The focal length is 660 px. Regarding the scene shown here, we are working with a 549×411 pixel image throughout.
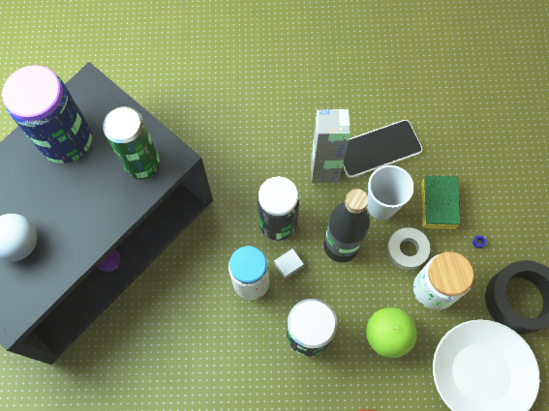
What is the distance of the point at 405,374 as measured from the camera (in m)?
1.054

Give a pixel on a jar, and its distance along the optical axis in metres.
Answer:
[46, 113], 0.841 metres

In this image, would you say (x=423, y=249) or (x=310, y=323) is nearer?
(x=310, y=323)

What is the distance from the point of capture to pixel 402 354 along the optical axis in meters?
1.019

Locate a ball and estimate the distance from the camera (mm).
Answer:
(11, 237), 869 mm

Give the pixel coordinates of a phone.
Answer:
(381, 148)

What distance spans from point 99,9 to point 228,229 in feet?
1.724

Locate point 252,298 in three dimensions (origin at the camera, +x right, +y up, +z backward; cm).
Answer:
(-3.7, -15.2, -107.6)

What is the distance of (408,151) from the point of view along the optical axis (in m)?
1.175

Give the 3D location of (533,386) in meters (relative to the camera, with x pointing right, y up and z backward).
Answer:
(0.401, -0.280, -1.027)

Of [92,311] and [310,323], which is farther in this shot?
[92,311]

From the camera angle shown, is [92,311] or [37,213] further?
[92,311]

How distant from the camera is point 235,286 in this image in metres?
1.037

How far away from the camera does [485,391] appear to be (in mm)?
1042

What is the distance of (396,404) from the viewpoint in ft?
3.407

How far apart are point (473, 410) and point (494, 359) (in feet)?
0.295

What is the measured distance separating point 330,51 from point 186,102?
29.0 centimetres

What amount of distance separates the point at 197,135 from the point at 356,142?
28.8 centimetres

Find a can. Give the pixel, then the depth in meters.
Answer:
(132,142), 0.847 meters

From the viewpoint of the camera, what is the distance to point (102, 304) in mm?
1076

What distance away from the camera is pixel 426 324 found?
3.546 ft
